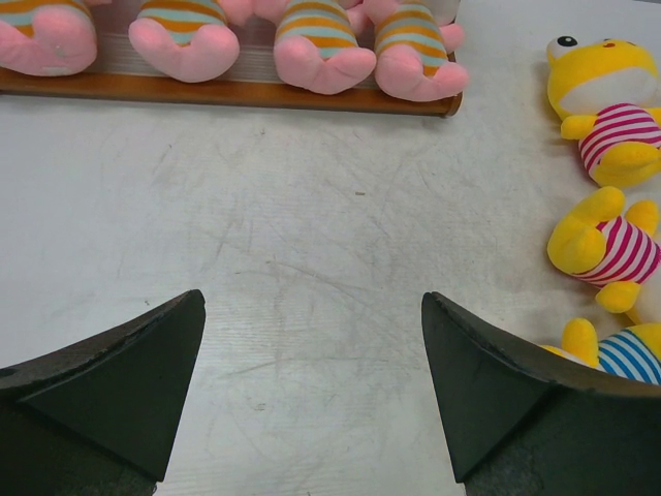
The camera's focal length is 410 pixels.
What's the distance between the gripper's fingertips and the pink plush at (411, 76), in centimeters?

Close to 32.0 centimeters.

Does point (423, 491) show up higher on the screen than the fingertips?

No.

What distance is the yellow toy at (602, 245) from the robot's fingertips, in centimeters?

Estimated at 35.0 centimeters.

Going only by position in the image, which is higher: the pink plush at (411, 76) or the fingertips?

The pink plush at (411, 76) is higher in the image.

